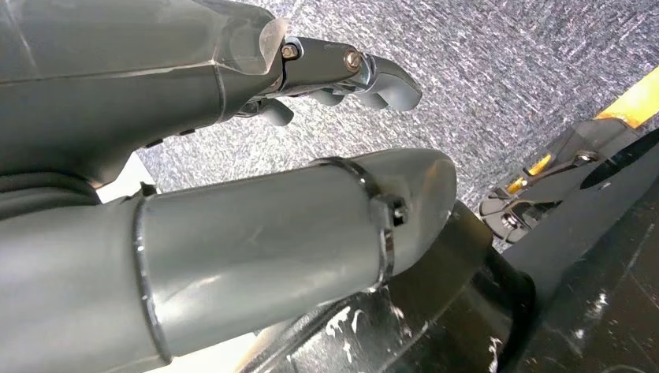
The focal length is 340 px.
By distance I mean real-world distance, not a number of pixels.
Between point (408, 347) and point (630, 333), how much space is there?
0.06 m

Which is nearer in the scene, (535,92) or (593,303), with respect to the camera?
(593,303)

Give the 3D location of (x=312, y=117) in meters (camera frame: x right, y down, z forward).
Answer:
(-0.042, -0.171, 0.844)

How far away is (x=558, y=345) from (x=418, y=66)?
65.4 centimetres

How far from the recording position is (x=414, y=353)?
8.0 cm

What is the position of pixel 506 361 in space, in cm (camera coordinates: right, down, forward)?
(4.3, 4.3, 8.2)

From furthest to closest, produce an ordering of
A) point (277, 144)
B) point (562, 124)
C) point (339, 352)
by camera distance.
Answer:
point (277, 144), point (562, 124), point (339, 352)

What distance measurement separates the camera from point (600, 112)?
517 mm

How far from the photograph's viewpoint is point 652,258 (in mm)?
100

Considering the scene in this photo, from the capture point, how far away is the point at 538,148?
57.3cm

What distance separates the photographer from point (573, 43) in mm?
520

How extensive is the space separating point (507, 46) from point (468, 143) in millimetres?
174

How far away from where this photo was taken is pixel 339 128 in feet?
2.66

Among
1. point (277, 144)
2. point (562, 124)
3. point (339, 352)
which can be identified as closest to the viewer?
point (339, 352)

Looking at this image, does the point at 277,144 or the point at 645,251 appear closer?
the point at 645,251

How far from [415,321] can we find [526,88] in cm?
60.6

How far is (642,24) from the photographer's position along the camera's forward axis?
478mm

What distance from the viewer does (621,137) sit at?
0.48 m

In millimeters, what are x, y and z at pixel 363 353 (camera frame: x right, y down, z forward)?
(8, 39, 78)

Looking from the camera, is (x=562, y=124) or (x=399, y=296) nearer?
(x=399, y=296)

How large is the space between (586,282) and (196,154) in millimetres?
1196

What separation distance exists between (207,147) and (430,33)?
0.77m

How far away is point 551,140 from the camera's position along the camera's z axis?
0.56 metres
